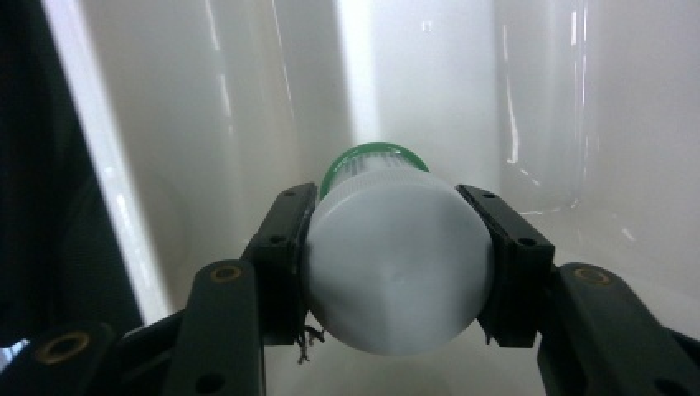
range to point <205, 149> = 20 cm.
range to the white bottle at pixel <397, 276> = 8 cm.
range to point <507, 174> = 20 cm.
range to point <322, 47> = 18 cm.
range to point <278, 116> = 19 cm.
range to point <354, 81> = 19 cm.
